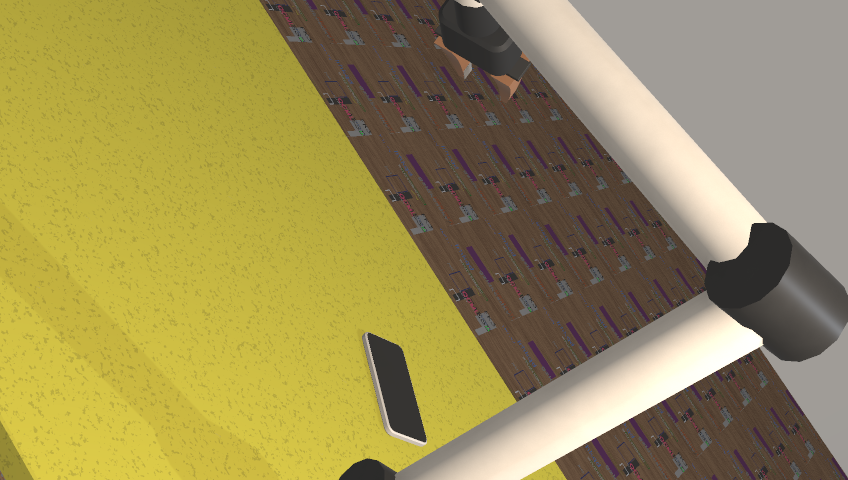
Question: Between the surface at (x=668, y=462) and the surface at (x=594, y=195), which is further from where the shot was taken?
Answer: The surface at (x=594, y=195)

Question: between the phone seen at (x=394, y=390) and the surface at (x=149, y=444) which is further from camera
Answer: The phone seen at (x=394, y=390)

Question: What is the distance between the camera and the surface at (x=475, y=81)?
Answer: About 4.90 m

